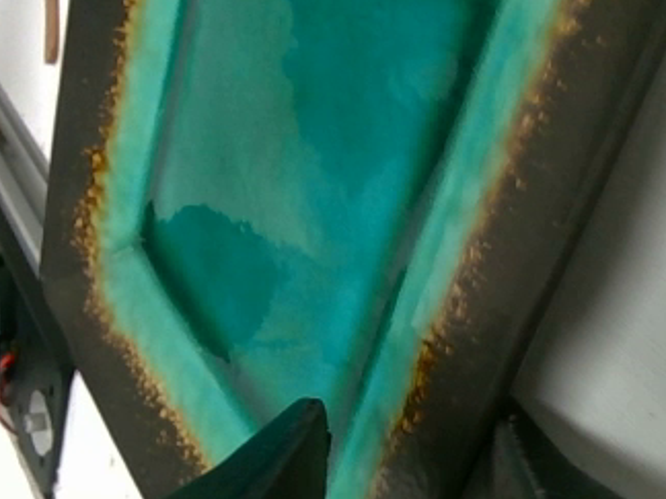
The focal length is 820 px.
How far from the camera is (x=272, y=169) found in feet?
0.676

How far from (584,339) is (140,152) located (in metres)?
0.176

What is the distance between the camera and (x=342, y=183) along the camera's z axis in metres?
0.182

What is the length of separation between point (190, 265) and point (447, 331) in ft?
0.378

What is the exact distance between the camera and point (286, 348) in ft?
0.661

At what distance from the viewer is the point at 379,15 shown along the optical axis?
0.170 m

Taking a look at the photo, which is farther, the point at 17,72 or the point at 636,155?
the point at 17,72

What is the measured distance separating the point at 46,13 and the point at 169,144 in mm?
155

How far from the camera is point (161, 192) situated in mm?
260

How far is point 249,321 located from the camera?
21.6cm

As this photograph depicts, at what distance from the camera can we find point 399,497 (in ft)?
0.516

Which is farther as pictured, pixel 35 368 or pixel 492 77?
pixel 35 368

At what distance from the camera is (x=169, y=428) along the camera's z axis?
0.241 metres

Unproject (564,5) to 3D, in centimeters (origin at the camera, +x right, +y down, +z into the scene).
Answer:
(3.6, -3.8, 12.5)

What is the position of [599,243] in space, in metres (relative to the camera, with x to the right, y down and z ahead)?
(0.042, -0.001, 0.125)

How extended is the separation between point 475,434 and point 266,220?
8.9cm

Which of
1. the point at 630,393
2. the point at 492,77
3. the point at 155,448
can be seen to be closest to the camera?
the point at 630,393

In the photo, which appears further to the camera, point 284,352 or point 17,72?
point 17,72

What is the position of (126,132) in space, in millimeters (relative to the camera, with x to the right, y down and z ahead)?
(-64, -36, 268)

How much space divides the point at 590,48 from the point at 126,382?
0.191m

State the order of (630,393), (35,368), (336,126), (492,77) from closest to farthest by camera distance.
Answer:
(630,393) < (492,77) < (336,126) < (35,368)

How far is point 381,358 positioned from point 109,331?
0.136 m

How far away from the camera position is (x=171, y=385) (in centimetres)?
24.2
